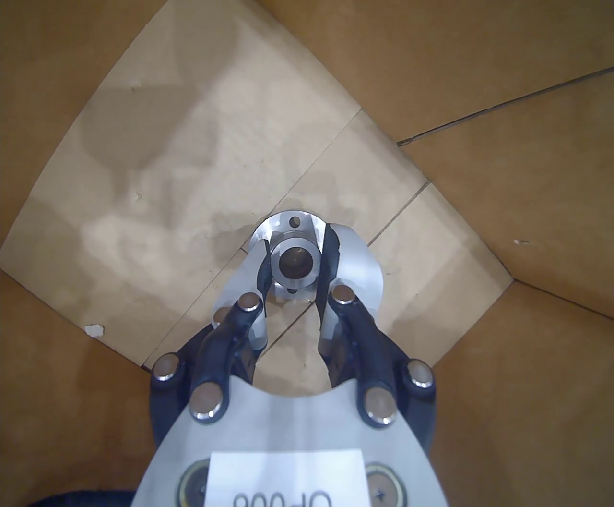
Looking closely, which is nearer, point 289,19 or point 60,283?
point 289,19

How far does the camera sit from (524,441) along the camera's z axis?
11.4cm

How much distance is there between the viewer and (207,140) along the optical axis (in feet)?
0.417

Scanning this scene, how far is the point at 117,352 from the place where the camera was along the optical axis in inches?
5.90

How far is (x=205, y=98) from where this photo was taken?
122mm

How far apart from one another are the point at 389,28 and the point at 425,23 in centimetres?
1.5

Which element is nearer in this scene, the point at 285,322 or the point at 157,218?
the point at 157,218

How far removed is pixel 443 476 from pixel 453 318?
103 millimetres

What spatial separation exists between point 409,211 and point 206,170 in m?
0.127

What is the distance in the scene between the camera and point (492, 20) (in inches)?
2.03

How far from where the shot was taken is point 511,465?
0.111 meters

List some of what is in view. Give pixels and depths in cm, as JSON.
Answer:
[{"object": "box floor", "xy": [191, 191], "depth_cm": 13.2}, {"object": "small metal flanged hub", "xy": [293, 226], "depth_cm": 14.0}]

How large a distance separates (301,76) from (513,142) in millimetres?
106

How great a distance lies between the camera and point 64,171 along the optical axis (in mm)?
122

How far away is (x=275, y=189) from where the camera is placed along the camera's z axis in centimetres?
13.7

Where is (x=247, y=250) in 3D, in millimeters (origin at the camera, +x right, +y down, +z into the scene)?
(-31, 3, 144)

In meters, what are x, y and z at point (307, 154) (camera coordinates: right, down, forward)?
(0.006, -0.053, 0.134)

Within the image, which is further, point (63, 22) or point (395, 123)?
point (395, 123)
